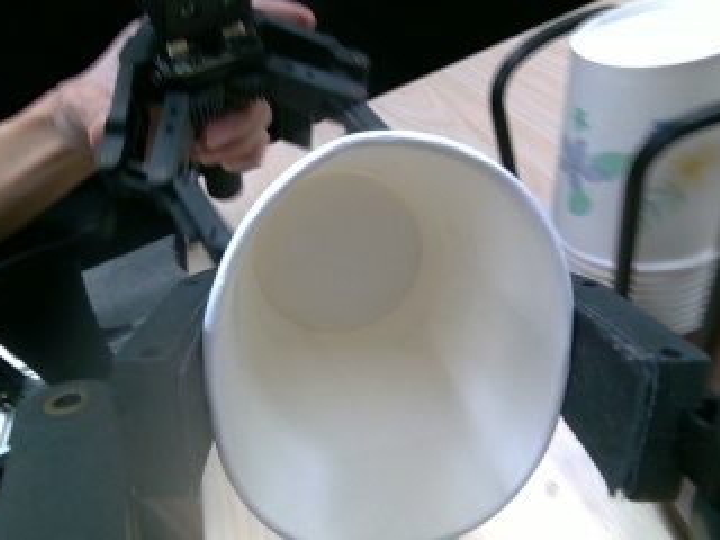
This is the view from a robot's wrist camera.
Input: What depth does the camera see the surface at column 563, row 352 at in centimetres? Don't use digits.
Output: nine centimetres
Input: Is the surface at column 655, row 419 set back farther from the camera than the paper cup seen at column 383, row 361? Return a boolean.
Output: false
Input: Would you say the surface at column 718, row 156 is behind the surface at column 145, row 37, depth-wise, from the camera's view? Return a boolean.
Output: false
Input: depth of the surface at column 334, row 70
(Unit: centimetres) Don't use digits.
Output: twenty-three centimetres
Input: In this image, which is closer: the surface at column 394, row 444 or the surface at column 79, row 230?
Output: the surface at column 394, row 444
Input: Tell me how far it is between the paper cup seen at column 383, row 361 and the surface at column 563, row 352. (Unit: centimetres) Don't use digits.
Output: six centimetres
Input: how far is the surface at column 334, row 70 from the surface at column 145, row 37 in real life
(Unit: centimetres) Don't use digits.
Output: nine centimetres
